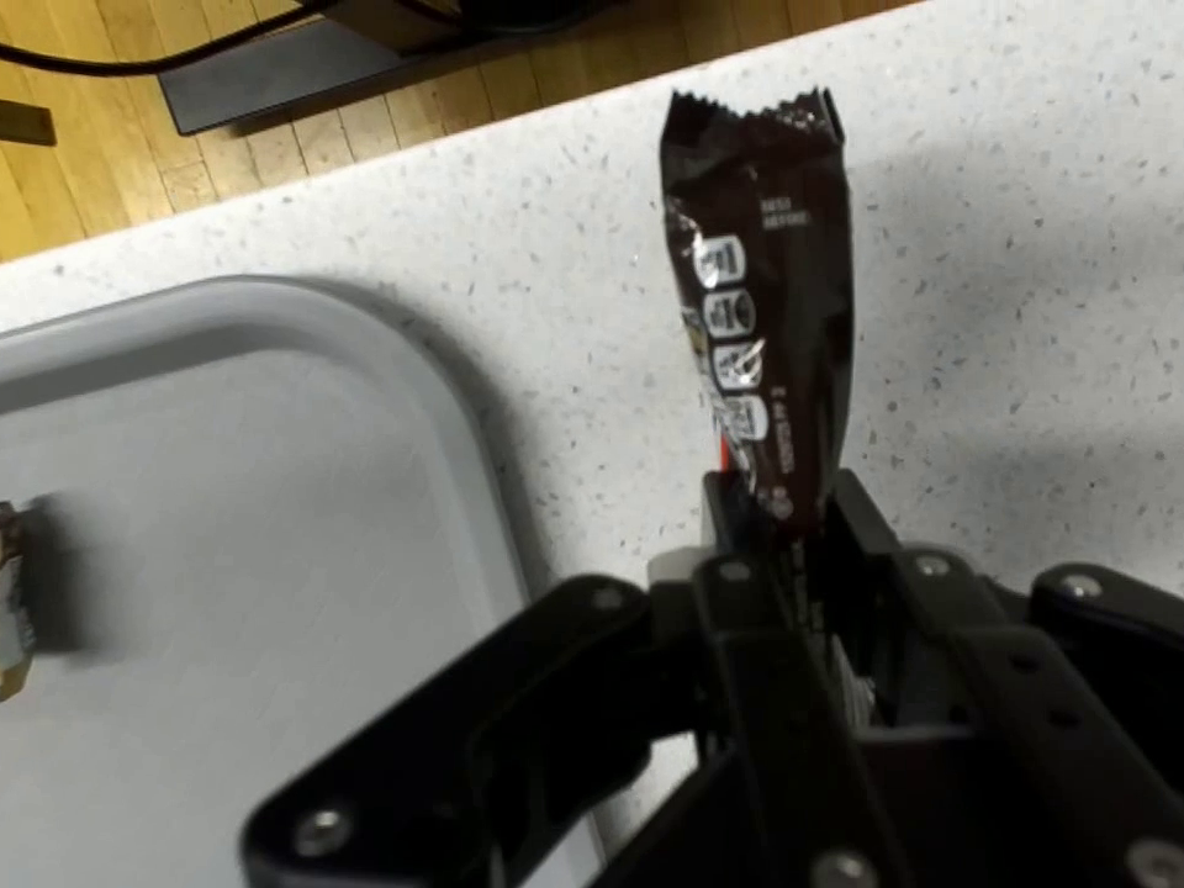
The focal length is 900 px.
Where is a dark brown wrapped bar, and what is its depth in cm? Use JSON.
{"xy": [765, 283], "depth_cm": 13.2}
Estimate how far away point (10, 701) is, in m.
0.264
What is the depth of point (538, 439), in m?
0.239
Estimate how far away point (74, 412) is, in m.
0.241
